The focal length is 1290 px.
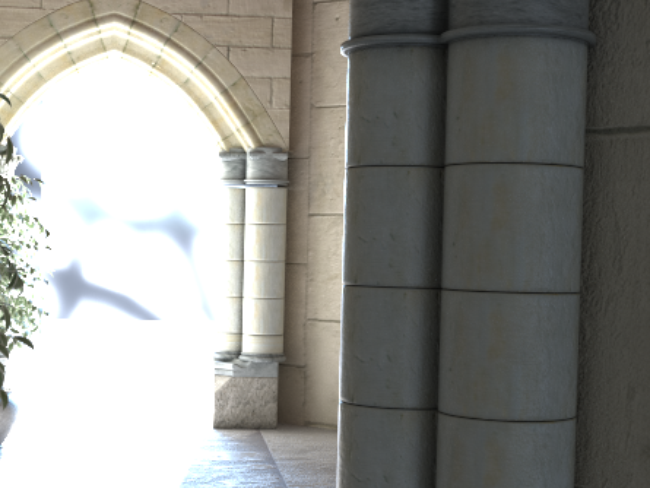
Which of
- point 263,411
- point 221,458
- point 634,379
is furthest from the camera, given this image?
point 263,411

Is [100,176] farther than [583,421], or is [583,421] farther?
[100,176]

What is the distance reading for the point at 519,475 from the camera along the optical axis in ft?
7.62

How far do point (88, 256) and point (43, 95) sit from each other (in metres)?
1.94

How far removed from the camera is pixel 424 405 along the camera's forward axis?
2469 mm

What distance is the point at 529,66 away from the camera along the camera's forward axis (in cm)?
233

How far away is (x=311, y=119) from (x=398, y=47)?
19.2ft

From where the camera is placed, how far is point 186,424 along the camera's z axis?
8.21 meters

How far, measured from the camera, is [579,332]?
2.49 m

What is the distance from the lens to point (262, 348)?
26.5 feet

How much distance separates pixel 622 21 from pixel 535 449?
81cm

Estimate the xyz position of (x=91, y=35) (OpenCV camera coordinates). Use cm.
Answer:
(-145, -129, 806)

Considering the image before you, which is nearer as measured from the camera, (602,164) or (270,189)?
(602,164)

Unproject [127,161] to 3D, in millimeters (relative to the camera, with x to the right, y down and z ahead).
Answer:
(-1502, -626, 9859)

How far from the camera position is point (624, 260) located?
7.87 feet

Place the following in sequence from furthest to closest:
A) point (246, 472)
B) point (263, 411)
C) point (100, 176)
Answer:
point (100, 176) > point (263, 411) > point (246, 472)

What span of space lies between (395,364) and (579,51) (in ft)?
2.21

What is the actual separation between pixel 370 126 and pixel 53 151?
762cm

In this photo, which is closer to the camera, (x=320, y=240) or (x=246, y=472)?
(x=246, y=472)

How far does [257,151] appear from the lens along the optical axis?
8.10 m

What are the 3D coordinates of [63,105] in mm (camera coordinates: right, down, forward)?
(-1978, -1042, 9803)

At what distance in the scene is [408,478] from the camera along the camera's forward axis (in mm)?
2464

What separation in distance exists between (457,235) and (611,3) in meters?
0.53
